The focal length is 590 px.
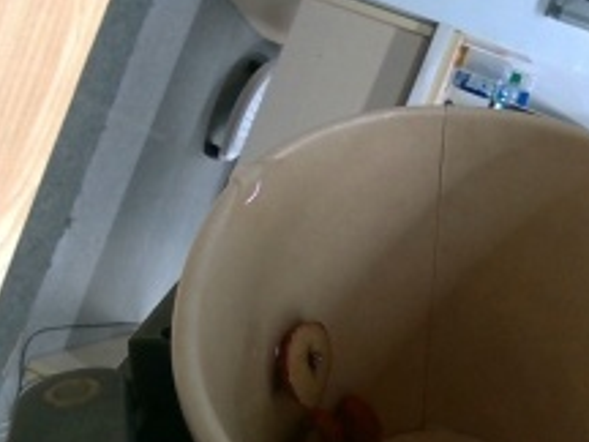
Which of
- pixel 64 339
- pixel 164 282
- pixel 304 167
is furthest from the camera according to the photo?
pixel 164 282

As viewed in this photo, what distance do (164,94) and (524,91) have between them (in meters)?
0.988

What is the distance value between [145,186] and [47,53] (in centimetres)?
141.7

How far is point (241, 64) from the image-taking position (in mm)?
2092

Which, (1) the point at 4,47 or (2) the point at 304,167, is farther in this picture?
(1) the point at 4,47

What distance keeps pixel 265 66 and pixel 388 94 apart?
77.5 cm

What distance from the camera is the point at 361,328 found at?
0.125 m

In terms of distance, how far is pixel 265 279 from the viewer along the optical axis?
9.3 centimetres

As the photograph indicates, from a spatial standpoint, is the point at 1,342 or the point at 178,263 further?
the point at 178,263

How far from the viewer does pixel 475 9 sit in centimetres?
137.4

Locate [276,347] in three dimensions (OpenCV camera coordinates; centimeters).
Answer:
(-0.3, 2.1, 9.9)

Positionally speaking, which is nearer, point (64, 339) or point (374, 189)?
point (374, 189)

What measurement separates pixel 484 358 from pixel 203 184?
206.6 cm

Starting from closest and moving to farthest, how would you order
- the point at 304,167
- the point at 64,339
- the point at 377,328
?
the point at 304,167 < the point at 377,328 < the point at 64,339

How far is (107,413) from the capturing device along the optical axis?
67 millimetres

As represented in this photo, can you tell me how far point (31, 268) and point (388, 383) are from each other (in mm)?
1504

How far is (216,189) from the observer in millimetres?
2292

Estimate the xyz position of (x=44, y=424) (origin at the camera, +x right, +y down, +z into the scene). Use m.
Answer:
(-0.025, 0.021, 0.066)

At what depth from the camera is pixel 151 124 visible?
1.728 m

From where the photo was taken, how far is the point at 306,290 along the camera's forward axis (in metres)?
0.105

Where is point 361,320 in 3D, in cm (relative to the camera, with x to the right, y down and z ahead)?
(1.4, 2.1, 12.4)

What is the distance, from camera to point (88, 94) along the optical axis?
4.755 feet

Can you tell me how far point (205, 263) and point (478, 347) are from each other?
0.261 ft
